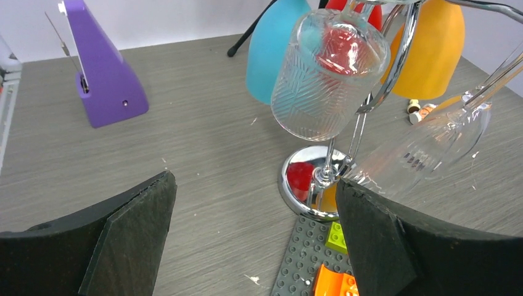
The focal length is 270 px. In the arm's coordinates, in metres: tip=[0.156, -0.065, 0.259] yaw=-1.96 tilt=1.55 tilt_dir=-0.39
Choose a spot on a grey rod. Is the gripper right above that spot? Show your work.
Grey rod: pixel (402, 55)
Spot straight below the gripper: (242, 285)
Error right in the image ≈ 0.124 m
Error up in the image ≈ 0.123 m
Image right, in the arm's axes = (cos(yaw), sin(yaw)) = (cos(-1.96), sin(-1.96)) = (-0.379, -0.925)
Image up, in the arm's axes = (-sin(yaw), cos(yaw)) = (0.925, -0.379)
Move = error right × image right + error up × image up = 0.124 × (-0.379, -0.925) + 0.123 × (0.925, -0.379) = (0.067, -0.161) m
Target = tip + move = (0.156, -0.065) + (0.067, -0.161) = (0.223, -0.226) m
Length of the move = √(0.067² + (-0.161)²) = 0.174 m
Lined up (within 0.02 m)? 0.174 ≥ 0.02, so no
